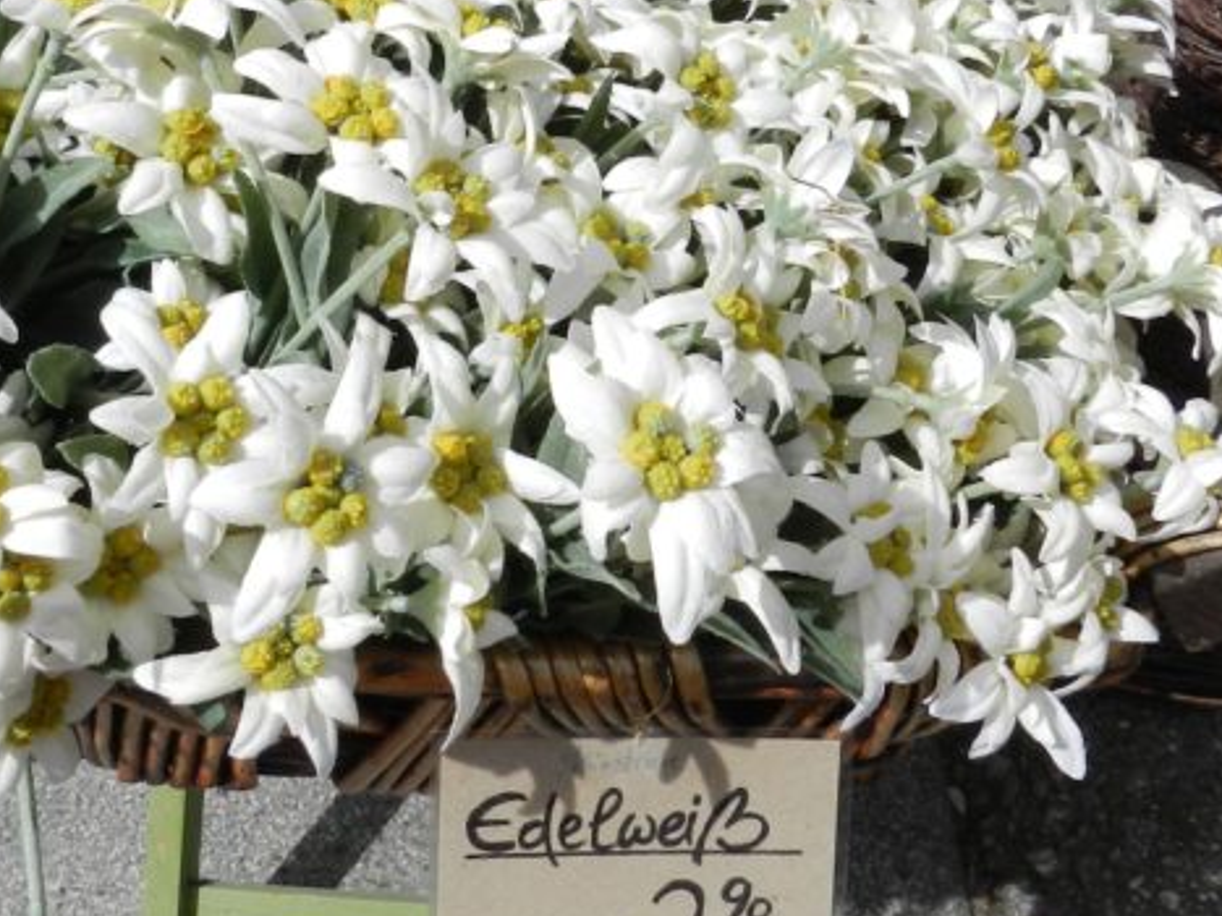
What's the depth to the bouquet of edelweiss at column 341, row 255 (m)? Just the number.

0.955

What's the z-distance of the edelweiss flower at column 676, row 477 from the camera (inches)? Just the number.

34.0

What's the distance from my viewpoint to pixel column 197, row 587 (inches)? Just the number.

35.0

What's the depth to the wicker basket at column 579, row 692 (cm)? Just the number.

92.9

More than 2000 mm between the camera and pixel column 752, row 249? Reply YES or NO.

NO

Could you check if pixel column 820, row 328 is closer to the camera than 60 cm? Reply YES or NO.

NO

